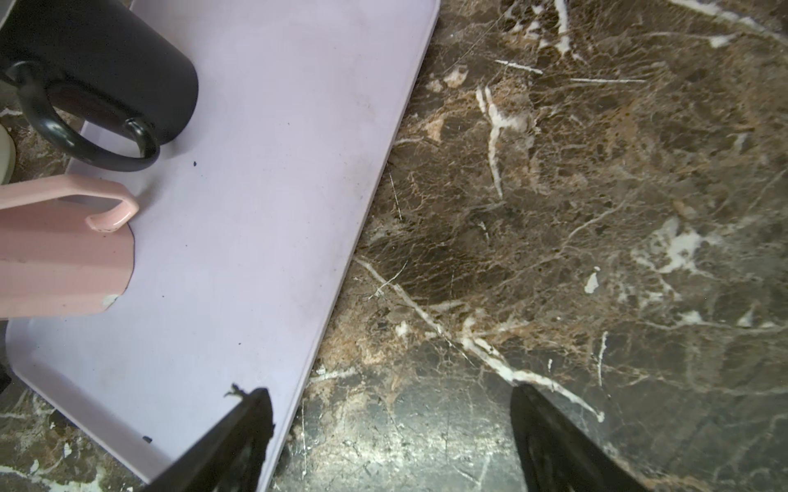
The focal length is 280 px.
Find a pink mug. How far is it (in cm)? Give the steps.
Pixel: (67, 248)
Edge pixels: (69, 175), (69, 314)
Apparent size = 314 - 175 = 139 px
Real size: about 9.2 cm
Depth = focal length * real size / apparent size = 280 * 9.2 / 139 = 18.5 cm
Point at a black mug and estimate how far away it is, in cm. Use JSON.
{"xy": [86, 60], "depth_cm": 17.3}
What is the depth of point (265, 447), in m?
0.09
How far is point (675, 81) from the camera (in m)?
0.16
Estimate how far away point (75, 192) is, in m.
0.18
